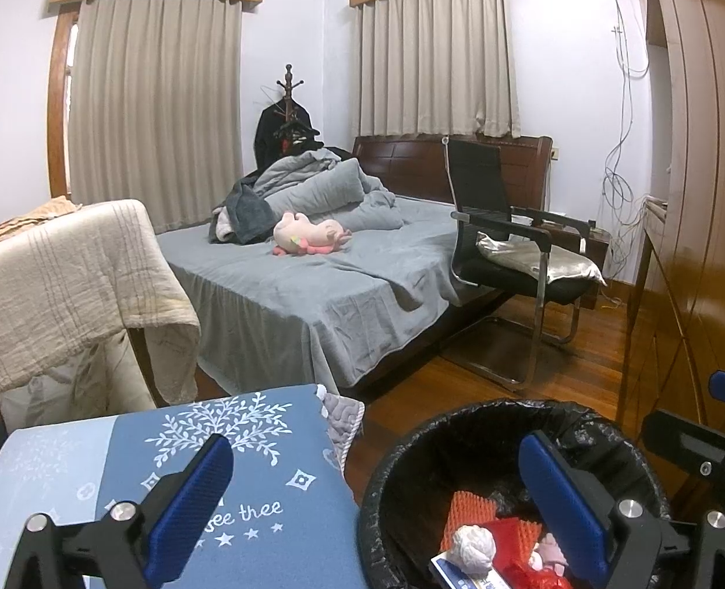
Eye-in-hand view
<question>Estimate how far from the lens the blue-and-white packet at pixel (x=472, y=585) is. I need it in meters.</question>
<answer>0.271</answer>
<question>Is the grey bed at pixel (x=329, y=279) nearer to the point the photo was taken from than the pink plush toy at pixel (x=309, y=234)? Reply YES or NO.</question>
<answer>YES</answer>
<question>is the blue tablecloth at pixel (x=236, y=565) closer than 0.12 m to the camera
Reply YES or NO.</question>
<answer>NO</answer>
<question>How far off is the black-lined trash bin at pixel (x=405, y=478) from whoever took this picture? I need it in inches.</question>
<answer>14.1</answer>
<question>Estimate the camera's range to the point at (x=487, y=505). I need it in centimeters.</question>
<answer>38.3</answer>
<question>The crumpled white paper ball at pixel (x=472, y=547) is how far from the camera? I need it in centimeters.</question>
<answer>28.1</answer>
